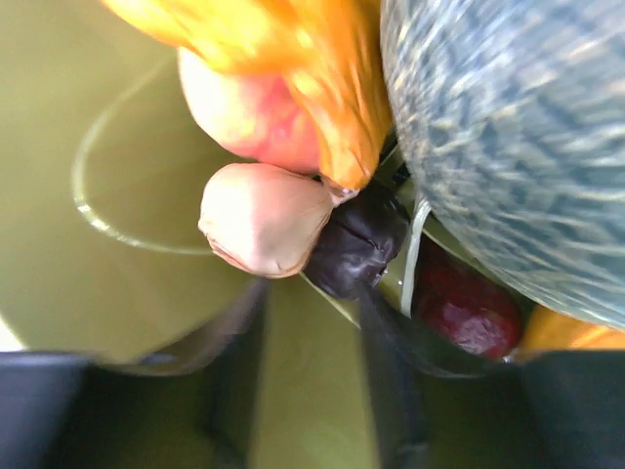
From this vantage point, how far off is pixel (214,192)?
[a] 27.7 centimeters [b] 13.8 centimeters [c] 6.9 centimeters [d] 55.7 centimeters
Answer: b
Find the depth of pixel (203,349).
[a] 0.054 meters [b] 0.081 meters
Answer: b
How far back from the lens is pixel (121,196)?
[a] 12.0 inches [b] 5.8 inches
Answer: b
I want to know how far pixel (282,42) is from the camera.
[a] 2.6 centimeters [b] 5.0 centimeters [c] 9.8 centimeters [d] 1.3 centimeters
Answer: c
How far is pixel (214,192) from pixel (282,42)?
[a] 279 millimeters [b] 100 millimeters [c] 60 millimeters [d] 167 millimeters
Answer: c
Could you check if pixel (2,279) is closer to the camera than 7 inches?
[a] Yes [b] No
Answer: a
